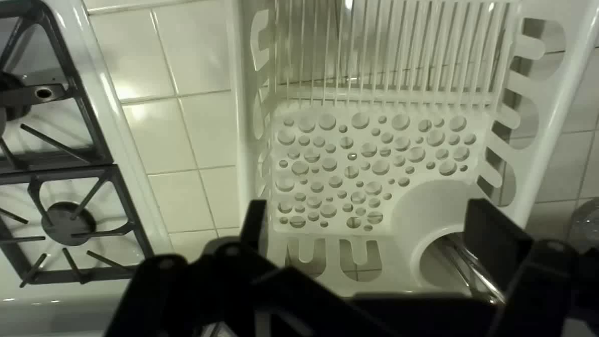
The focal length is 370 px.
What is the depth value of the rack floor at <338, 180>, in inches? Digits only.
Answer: 21.5
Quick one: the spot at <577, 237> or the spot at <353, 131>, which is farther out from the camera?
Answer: spot at <577, 237>
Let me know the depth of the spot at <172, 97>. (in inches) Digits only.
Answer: 19.9
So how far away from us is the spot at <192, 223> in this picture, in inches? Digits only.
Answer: 24.1
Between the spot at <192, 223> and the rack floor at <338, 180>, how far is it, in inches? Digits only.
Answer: 10.0
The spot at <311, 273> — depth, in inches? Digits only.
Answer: 21.0
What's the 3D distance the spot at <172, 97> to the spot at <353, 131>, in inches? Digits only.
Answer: 9.9
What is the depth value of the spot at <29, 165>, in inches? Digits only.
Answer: 22.4
